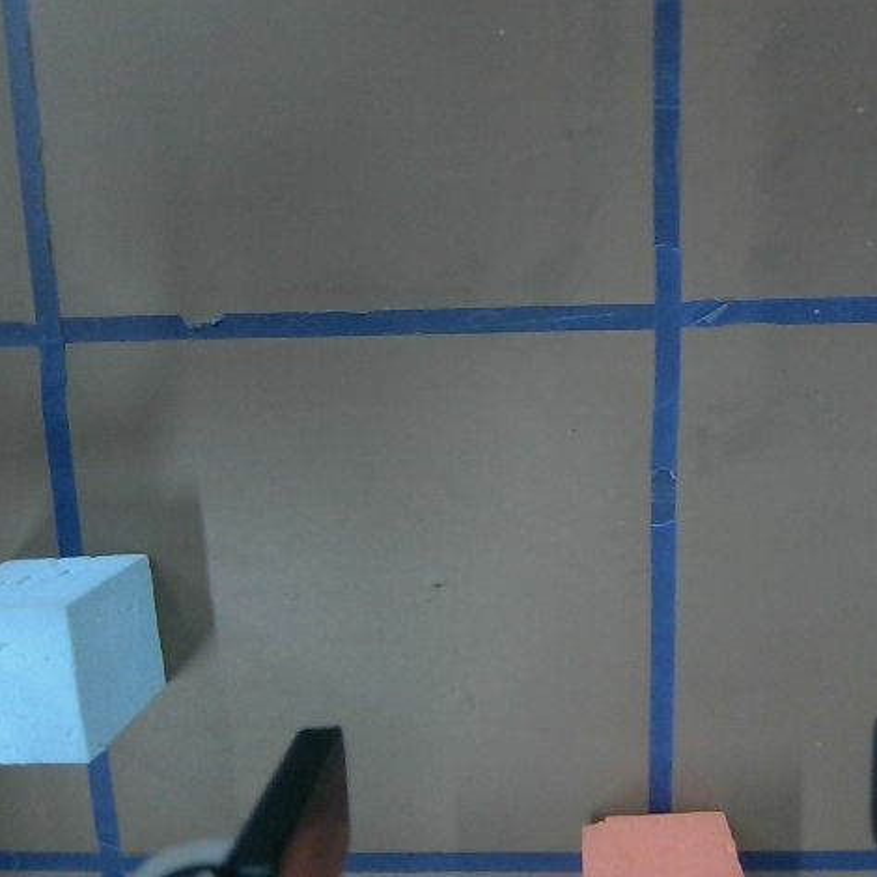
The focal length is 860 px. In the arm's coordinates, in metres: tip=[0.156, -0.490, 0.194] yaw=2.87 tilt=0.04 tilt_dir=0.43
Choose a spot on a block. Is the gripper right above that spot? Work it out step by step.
Block: at (47, 642)
Going straight down, the gripper lands at: (584, 517)
Gap right in the image: about -0.185 m
Gap up in the image: about -0.027 m
Image right, in the arm's axes = (cos(yaw), sin(yaw)) = (cos(2.87), sin(2.87)) = (-0.963, 0.268)
Image up, in the arm's axes = (-sin(yaw), cos(yaw)) = (-0.268, -0.963)
Move = gap right * image right + gap up * image up = -0.185 * (-0.963, 0.268) + (-0.027) * (-0.268, -0.963) = (0.185, -0.024) m
New position = tip + move = (0.156, -0.490) + (0.185, -0.024) = (0.341, -0.514) m
Distance to move = sqrt(0.185^2 + (-0.024)^2) = 0.187 m
Lined up (within 0.02 m)? 0.187 >= 0.02, so no
